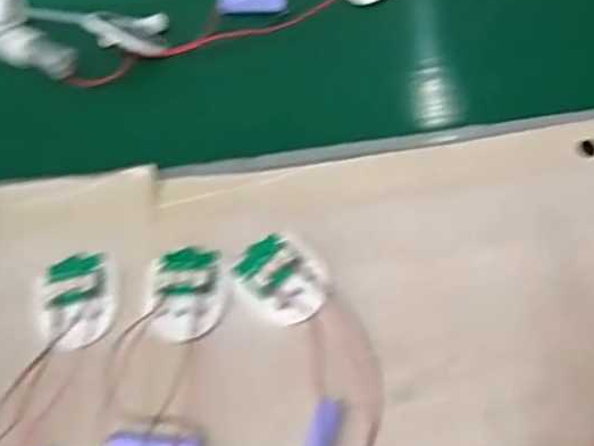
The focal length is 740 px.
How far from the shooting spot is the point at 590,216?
17.74 inches

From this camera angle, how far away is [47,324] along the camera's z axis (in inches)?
18.35

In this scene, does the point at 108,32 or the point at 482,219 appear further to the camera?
the point at 108,32

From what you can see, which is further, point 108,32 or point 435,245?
point 108,32

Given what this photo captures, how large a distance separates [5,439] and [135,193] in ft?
0.533

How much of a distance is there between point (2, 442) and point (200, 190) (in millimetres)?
182

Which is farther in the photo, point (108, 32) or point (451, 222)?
point (108, 32)

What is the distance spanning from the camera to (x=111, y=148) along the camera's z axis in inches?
34.29

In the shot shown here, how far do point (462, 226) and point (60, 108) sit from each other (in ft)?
1.774

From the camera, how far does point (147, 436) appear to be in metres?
0.414

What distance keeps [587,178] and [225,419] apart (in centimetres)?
26.8

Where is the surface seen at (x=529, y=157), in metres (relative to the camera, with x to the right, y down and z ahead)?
(0.156, -0.044, 0.479)

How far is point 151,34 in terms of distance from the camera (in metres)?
0.588

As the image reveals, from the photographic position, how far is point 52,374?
446 mm

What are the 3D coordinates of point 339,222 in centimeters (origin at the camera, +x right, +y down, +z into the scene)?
(2.7, -0.1, 46.8)

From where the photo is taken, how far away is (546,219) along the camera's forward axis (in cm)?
45.7

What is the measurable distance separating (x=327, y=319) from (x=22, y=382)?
0.172m

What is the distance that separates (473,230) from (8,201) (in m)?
0.302

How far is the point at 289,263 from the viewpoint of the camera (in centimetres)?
45.5

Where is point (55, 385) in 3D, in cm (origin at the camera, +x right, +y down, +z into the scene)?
(-13.6, 9.1, 44.4)

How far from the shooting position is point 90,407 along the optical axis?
0.441 metres
